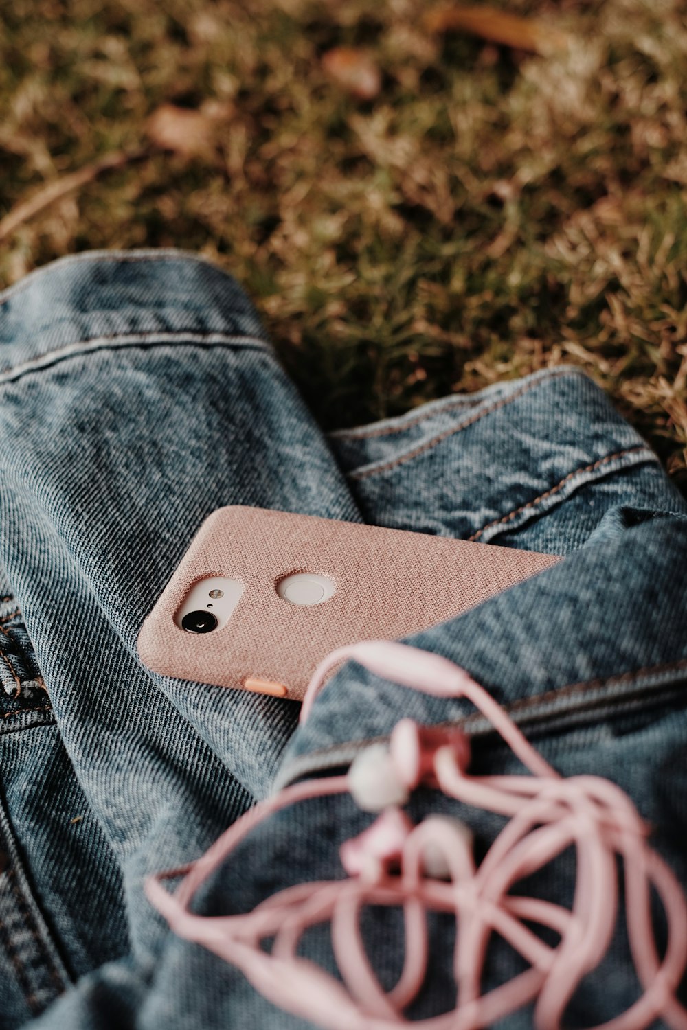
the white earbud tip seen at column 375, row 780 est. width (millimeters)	11
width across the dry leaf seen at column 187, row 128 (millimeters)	23
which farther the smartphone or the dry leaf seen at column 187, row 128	dry leaf
